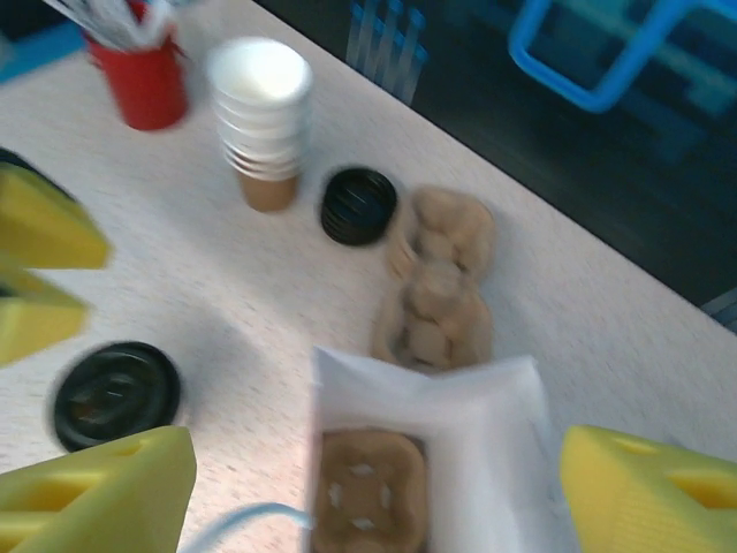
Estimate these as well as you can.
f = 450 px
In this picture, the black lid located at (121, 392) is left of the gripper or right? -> Going by the photo, left.
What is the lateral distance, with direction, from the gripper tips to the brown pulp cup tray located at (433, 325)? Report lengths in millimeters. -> Roughly 61 millimeters right.
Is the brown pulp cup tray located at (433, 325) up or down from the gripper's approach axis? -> Move down.
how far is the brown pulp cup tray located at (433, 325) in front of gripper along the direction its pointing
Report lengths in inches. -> I'd say 12.6 inches.
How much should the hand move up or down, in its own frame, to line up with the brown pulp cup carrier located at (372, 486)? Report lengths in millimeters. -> You'd move 287 millimeters down.
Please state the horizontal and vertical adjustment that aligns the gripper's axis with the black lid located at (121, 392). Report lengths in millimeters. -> It's 180 millimeters left and 140 millimeters down in the gripper's frame.
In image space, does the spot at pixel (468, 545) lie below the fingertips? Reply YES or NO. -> YES.
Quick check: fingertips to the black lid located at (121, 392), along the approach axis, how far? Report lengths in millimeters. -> Still 182 millimeters.
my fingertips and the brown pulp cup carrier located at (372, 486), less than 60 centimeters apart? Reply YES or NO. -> YES
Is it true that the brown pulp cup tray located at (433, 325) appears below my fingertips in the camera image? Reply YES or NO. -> NO.
